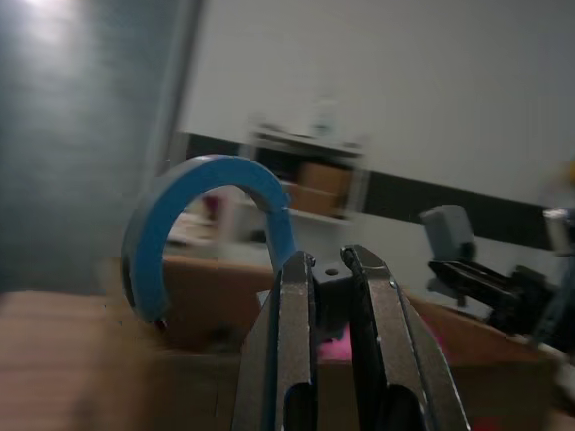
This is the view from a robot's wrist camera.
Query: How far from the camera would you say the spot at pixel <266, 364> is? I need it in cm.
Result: 6.9 cm.
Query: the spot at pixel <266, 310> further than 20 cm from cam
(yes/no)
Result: No.
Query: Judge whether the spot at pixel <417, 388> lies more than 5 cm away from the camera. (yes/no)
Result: Yes.
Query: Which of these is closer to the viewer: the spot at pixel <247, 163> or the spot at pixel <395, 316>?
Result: The spot at pixel <395, 316>.
